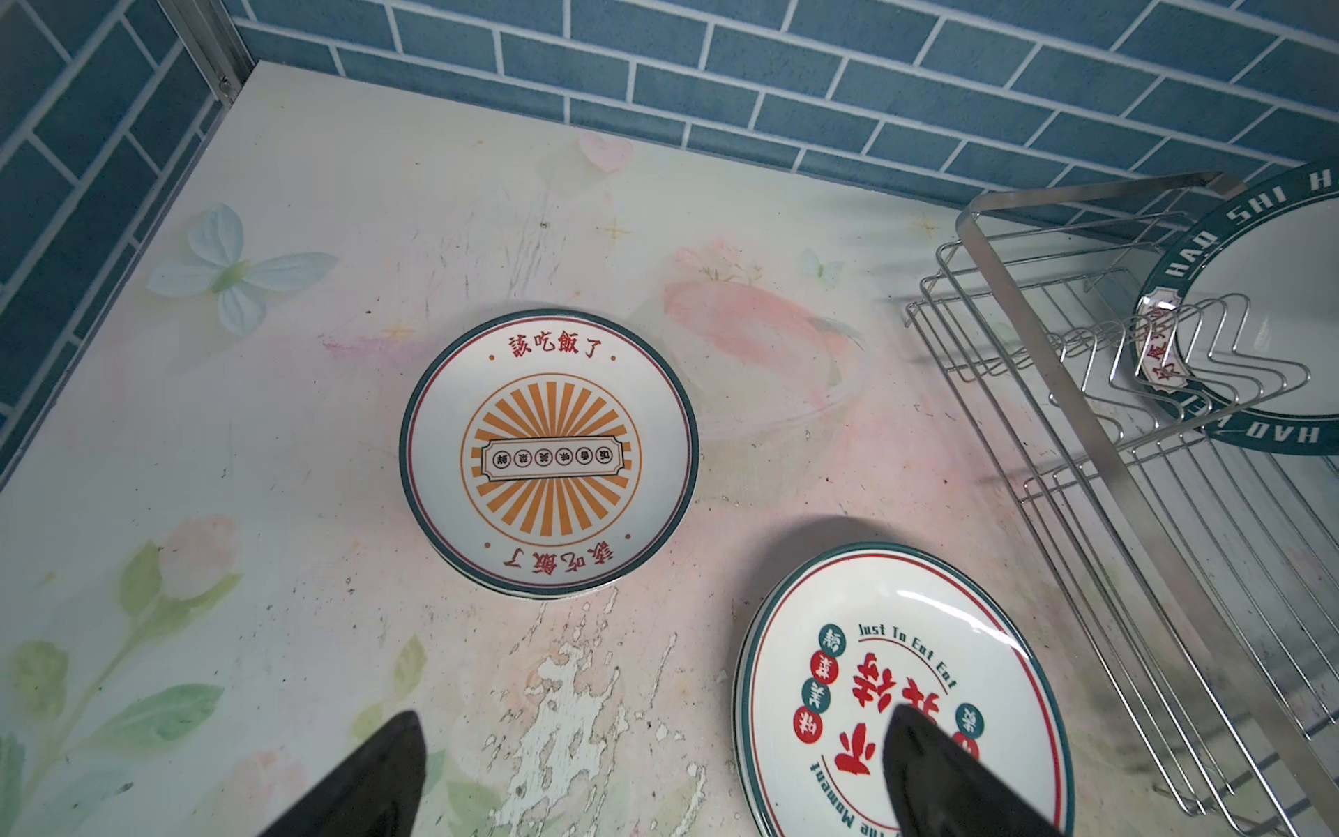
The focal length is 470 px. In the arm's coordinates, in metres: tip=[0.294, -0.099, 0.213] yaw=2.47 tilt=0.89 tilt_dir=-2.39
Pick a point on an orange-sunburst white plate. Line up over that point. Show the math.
Orange-sunburst white plate: pixel (548, 456)
Going straight down, the gripper lands at: (582, 697)
Error right in the image ≈ -0.031 m
Error up in the image ≈ 0.131 m
Image right, in the arm's axes = (cos(yaw), sin(yaw)) = (cos(2.47), sin(2.47)) = (-0.783, 0.622)
Image up, in the arm's axes = (-sin(yaw), cos(yaw)) = (-0.622, -0.783)
Move = error right × image right + error up × image up = -0.031 × (-0.783, 0.622) + 0.131 × (-0.622, -0.783) = (-0.057, -0.122) m
Target = tip + move = (0.294, -0.099) + (-0.057, -0.122) = (0.237, -0.221) m
Length of the move = √((-0.057)² + (-0.122)²) = 0.135 m
Lined up before the move (within 0.02 m)? 0.135 ≥ 0.02, so no
